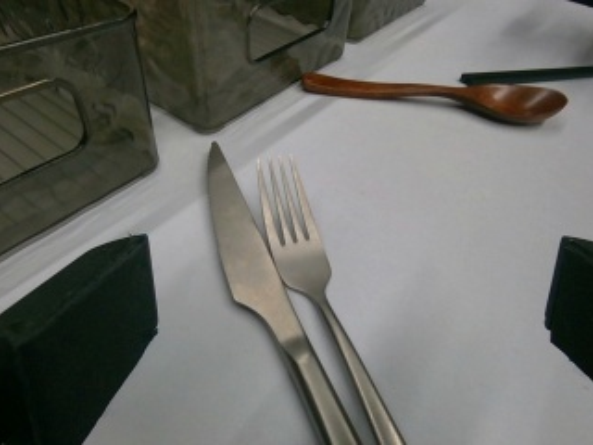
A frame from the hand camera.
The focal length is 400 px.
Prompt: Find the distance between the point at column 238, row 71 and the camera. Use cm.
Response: 23

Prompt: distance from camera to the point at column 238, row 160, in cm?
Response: 22

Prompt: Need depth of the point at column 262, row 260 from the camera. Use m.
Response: 0.18

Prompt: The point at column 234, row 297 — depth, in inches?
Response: 6

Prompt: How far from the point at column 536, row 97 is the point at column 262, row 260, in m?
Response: 0.23

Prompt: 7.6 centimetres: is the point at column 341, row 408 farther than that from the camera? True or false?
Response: True

